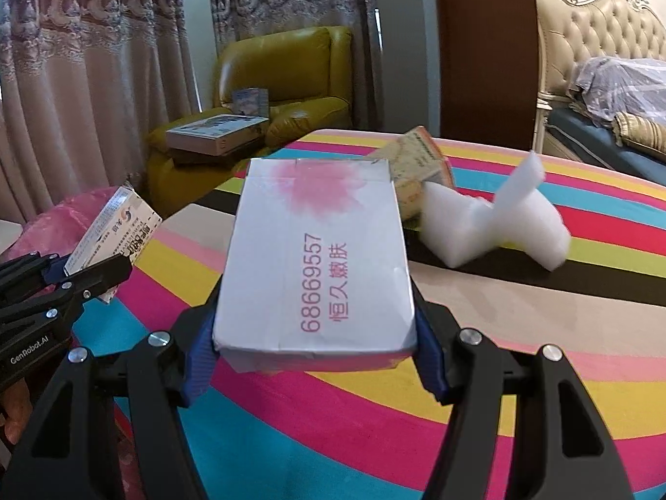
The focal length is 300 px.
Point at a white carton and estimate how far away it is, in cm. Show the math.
Location: (316, 259)
Edge pixels: (223, 267), (408, 262)
Apparent size = sqrt((408 - 223)^2 + (267 - 262)^2) = 185 px
Actual size ≈ 6.6 cm
Distance from the camera = focal length * actual size / apparent size = 300 * 6.6 / 185 = 10.7 cm
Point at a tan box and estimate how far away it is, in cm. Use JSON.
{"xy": [419, 172], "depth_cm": 23.6}
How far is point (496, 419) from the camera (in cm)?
4.3
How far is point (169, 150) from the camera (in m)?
1.21
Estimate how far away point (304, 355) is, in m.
0.08
